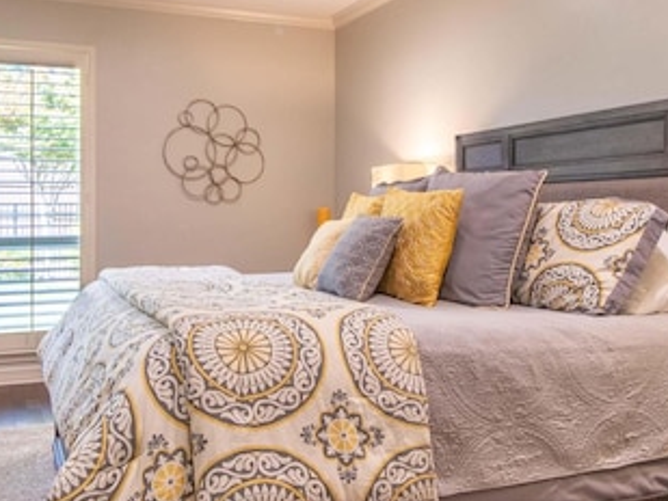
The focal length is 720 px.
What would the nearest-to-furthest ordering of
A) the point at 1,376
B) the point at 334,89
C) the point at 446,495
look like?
1. the point at 446,495
2. the point at 1,376
3. the point at 334,89

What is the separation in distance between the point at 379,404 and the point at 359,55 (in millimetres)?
3957

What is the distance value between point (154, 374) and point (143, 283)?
1.06 meters

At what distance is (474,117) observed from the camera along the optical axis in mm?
3973

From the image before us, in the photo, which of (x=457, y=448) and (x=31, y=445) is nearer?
(x=457, y=448)

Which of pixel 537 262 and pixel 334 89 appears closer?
pixel 537 262

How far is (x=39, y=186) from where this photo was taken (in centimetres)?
477

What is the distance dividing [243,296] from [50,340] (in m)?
1.05

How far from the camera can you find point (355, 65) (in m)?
5.30

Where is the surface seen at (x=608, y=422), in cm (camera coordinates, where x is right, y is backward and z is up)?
(74, -199, -46)

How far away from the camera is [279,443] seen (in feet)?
5.22

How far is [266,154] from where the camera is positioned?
5.44 m

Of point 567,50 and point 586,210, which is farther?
point 567,50

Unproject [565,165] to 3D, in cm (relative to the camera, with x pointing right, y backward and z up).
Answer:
(103, -323, 38)

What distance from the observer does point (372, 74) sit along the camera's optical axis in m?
5.06

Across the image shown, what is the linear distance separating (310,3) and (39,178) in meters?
2.23

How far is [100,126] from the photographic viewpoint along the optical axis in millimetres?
4907

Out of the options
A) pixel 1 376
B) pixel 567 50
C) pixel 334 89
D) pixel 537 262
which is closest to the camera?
pixel 537 262

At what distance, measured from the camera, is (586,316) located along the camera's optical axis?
227cm

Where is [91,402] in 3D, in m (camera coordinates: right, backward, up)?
(-0.56, -1.67, -0.35)

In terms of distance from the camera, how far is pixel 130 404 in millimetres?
1528

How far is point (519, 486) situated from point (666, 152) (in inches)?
59.4

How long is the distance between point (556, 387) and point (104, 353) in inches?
46.6
